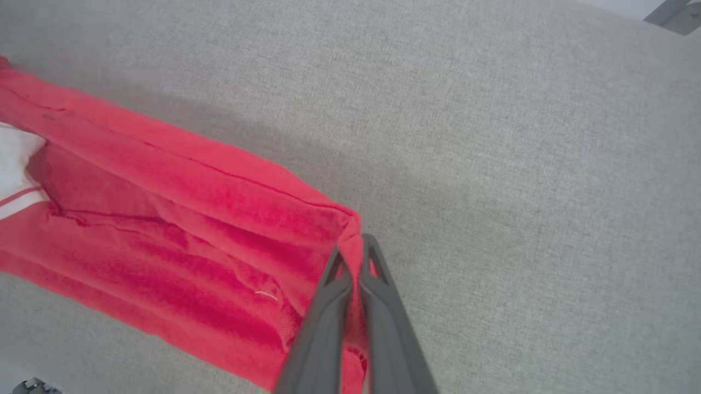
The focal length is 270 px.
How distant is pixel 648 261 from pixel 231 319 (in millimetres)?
309

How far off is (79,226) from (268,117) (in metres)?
0.166

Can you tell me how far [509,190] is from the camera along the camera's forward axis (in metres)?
0.202

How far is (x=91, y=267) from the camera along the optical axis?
194 mm

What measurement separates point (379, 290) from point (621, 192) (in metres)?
0.241

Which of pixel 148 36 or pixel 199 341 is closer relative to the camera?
pixel 199 341

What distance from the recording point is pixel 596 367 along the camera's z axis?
0.183 m

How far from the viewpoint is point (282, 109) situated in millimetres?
217

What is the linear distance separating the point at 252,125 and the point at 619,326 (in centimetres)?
31.3

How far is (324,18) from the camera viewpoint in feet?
0.771

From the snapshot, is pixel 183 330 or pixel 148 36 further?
pixel 148 36

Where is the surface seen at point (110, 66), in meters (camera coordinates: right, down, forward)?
(-0.215, -0.116, 0.233)

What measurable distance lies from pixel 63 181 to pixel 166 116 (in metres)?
0.096

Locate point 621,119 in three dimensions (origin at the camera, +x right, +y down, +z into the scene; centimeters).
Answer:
(22.5, -6.3, 21.5)

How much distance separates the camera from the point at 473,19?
0.236 m

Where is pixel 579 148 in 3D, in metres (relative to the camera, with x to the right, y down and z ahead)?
(0.181, -0.037, 0.209)

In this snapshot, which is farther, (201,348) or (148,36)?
(148,36)

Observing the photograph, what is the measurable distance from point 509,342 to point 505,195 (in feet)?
0.345

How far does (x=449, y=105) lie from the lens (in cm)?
21.5

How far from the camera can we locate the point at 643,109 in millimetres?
217

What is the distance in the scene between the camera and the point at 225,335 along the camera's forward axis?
0.598ft
